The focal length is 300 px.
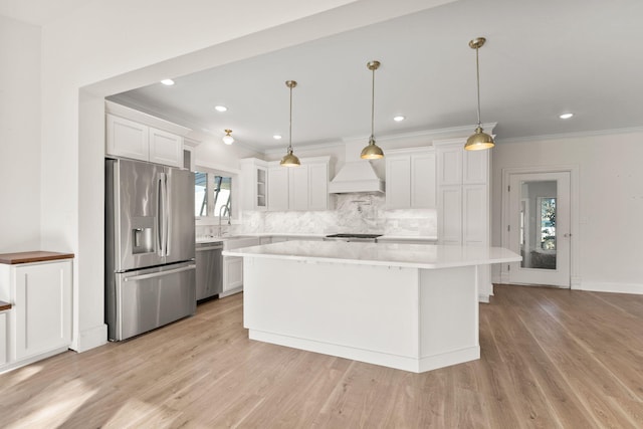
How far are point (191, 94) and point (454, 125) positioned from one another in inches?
151

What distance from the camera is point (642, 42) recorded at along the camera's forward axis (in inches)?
101

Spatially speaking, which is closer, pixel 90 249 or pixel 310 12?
pixel 310 12

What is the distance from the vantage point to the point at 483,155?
450cm

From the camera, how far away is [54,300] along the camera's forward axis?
2.66m

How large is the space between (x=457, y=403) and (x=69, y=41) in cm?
432

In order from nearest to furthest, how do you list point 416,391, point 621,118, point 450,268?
point 416,391
point 450,268
point 621,118

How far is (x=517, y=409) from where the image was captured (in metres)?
1.96

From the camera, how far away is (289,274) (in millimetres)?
2977

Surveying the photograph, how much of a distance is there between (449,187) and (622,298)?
3121mm

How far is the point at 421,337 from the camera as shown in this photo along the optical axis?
246 cm

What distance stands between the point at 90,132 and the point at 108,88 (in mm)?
429

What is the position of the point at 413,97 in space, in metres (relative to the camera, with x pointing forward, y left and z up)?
(3.75, -1.13, 1.43)

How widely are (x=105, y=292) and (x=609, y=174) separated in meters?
7.45

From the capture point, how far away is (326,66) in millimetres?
2984

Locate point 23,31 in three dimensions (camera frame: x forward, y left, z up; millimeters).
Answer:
(2838, 2776, 1704)

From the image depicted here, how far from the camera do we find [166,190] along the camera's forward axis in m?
3.39

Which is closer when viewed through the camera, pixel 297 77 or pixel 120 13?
pixel 120 13

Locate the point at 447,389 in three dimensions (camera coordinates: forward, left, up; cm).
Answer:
(218, -90, -125)

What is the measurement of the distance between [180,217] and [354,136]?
130 inches

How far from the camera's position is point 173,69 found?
238cm

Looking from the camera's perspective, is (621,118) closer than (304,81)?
No

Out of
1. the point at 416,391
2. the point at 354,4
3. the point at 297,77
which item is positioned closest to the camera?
the point at 354,4
